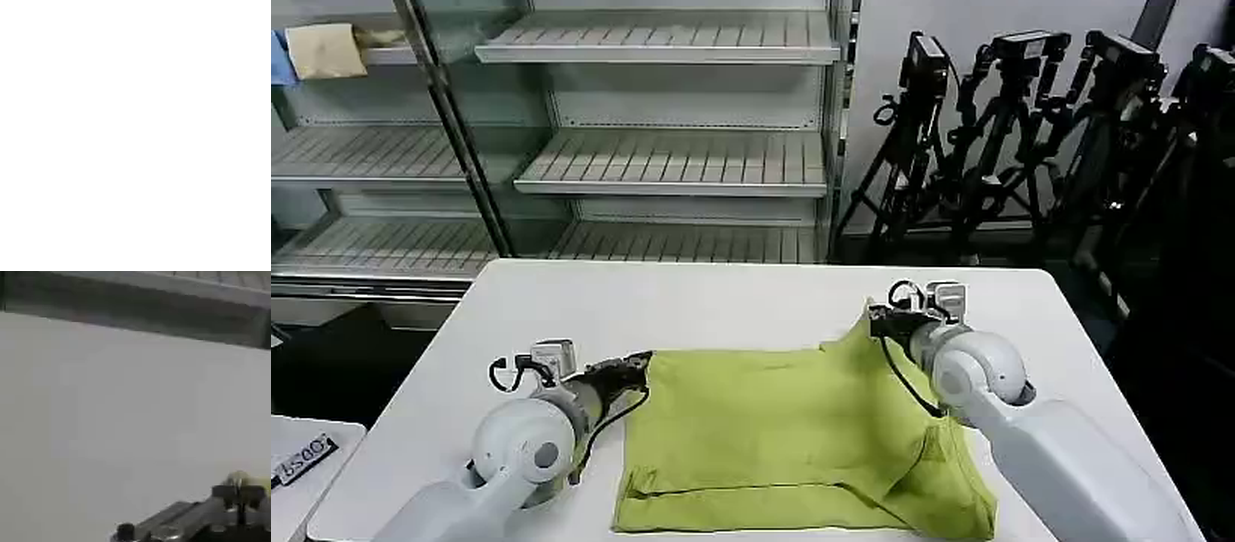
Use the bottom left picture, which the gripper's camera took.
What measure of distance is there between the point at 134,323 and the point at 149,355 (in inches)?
35.39

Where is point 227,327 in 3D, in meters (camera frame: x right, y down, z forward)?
(0.325, -0.281, 1.283)

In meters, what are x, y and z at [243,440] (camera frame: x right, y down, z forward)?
(0.101, 0.032, 0.338)

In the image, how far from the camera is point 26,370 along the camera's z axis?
0.403 metres

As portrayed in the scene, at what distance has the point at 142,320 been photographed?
1.311 m

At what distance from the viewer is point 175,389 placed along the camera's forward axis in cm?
39.7

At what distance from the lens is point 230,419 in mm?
364

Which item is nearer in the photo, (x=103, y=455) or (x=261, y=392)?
(x=103, y=455)

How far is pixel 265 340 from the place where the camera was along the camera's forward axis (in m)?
1.286

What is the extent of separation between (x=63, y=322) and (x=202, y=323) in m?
0.877

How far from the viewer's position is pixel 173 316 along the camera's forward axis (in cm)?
128.9

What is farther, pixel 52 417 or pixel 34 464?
pixel 52 417

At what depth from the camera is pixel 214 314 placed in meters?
1.265

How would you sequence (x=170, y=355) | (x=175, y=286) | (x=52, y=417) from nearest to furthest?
1. (x=52, y=417)
2. (x=170, y=355)
3. (x=175, y=286)

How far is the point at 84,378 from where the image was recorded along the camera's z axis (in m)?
0.401

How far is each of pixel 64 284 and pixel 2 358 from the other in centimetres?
92.7

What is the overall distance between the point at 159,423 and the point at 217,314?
3.303 ft

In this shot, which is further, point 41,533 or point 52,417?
point 52,417

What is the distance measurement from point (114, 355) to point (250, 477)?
0.218 m

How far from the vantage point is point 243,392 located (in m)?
0.401

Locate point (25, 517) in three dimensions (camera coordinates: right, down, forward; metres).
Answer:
(-0.069, 0.072, 0.264)

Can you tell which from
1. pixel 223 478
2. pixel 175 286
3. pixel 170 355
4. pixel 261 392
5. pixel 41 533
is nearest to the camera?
pixel 41 533
